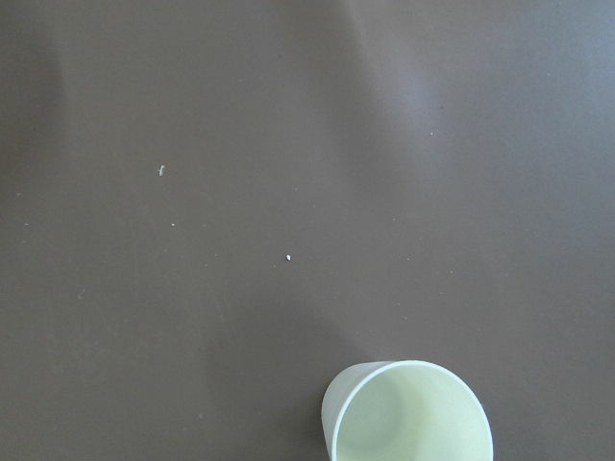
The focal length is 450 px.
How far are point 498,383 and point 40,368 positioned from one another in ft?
1.013

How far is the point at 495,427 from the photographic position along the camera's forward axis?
31.8 centimetres

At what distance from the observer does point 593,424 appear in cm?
33.0

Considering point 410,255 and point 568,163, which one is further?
point 568,163

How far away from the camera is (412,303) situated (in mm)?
324

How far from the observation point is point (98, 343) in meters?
0.285

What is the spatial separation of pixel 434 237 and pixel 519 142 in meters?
0.113

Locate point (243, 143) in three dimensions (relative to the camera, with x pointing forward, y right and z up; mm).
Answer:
(326, -47, 65)

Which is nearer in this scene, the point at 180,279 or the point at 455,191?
the point at 180,279

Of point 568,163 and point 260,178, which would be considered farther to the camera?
point 568,163

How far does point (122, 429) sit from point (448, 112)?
32.7 centimetres

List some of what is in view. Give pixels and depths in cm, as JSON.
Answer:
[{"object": "cream cup", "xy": [406, 416], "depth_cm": 29.3}]

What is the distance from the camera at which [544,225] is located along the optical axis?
0.355 meters

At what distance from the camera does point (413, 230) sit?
0.335 metres

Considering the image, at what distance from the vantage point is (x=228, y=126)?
32.6 cm

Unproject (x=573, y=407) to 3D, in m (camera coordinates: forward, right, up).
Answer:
(0.330, 0.197, -0.130)

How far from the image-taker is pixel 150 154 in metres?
0.313

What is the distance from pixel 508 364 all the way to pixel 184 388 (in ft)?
0.756
